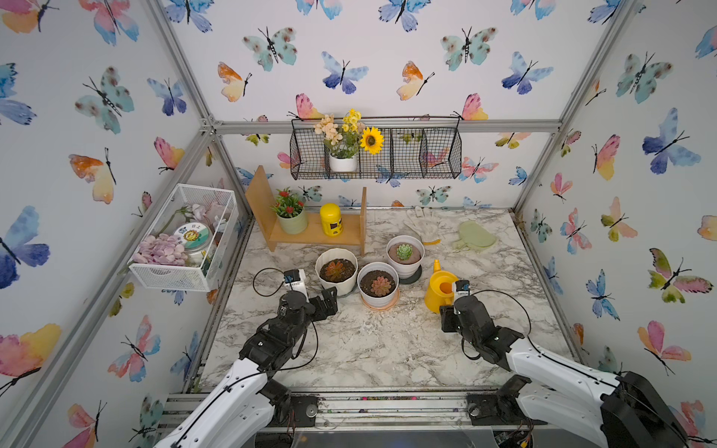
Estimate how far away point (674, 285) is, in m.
0.610
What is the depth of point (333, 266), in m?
0.924
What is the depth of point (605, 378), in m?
0.463
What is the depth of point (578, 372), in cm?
48.9
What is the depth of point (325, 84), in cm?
87.4
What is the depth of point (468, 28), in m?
0.767
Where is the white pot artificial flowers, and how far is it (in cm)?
(344, 139), 87.6 cm
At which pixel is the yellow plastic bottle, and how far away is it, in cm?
(331, 217), 98.3 cm
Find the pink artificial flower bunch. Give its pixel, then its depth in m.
(156, 249), 0.595 m
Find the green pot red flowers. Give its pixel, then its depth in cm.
(292, 218), 97.4 cm
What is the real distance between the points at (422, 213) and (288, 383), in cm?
80.8
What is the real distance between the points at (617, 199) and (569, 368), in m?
0.521
